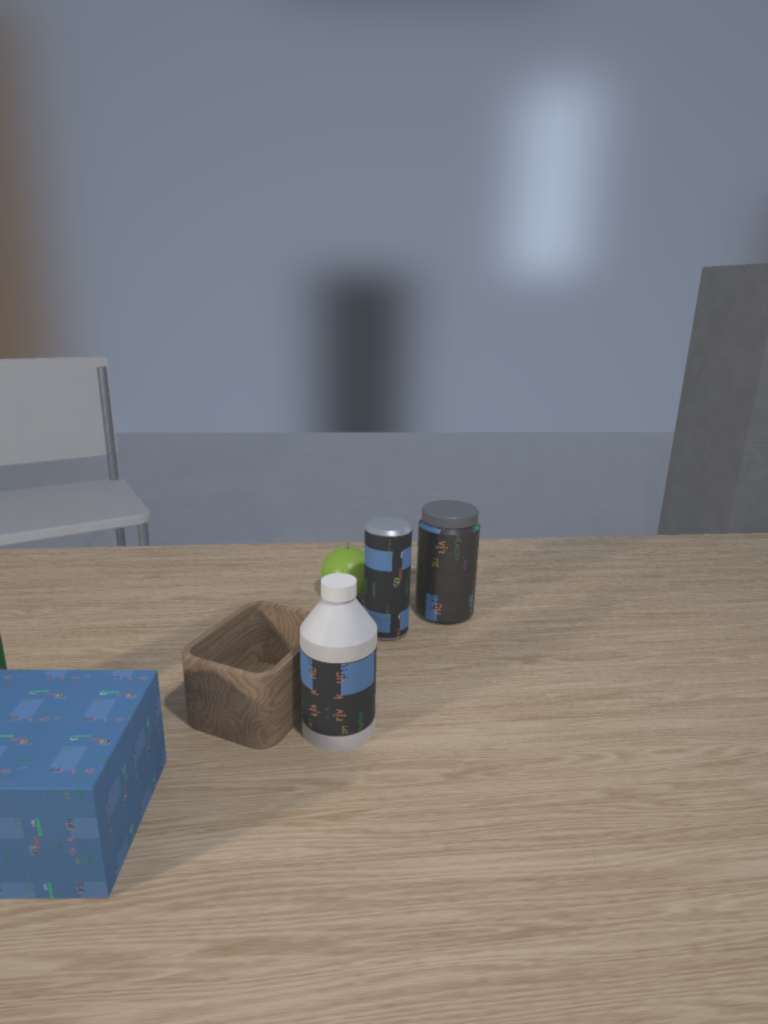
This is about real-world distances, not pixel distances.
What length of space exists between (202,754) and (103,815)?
146mm

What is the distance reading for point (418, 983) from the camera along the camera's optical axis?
0.374 meters

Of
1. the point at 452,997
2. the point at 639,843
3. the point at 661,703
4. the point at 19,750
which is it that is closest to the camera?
the point at 452,997

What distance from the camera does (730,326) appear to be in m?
1.789

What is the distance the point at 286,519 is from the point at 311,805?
2.690m

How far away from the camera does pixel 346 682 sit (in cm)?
54.1

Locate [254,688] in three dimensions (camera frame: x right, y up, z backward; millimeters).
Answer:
(-108, -147, -541)

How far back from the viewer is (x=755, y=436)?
5.682ft

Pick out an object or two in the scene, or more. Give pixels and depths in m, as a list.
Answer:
- can (388, 575): 0.711 m
- bottle (338, 668): 0.535 m

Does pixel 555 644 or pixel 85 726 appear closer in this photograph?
pixel 85 726

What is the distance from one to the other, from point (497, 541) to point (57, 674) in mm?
702

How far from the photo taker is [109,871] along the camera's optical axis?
1.383ft

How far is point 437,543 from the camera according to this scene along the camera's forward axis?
0.745m

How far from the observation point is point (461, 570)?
0.755 metres

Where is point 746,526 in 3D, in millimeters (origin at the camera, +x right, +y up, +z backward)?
(1016, -41, -1818)

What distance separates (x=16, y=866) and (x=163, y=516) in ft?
9.427

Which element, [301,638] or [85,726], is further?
[301,638]

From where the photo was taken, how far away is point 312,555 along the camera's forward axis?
975mm
